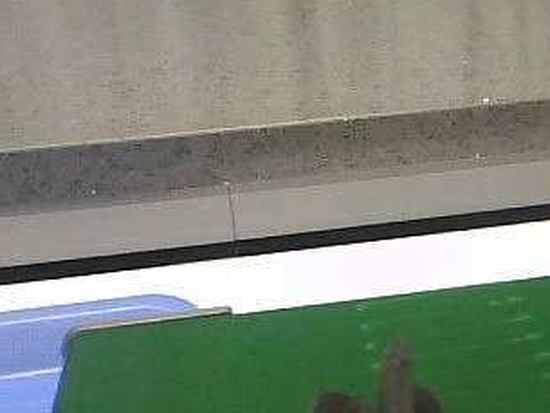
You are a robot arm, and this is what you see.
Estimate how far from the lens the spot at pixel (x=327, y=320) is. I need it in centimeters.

41.8 cm

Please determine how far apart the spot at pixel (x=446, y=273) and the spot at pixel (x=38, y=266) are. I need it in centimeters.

26.6 cm

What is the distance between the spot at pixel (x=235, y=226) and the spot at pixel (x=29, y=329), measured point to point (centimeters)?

15.4 cm

